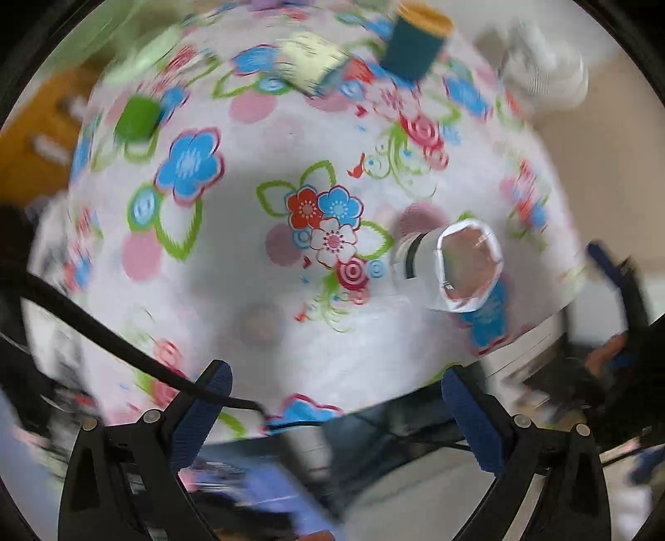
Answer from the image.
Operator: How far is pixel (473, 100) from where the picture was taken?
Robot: Roughly 9.7 inches.
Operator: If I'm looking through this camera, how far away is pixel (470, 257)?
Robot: Roughly 6.6 inches.
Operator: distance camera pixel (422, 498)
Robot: Roughly 9.6 inches.
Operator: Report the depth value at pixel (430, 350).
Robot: Roughly 9.1 inches.
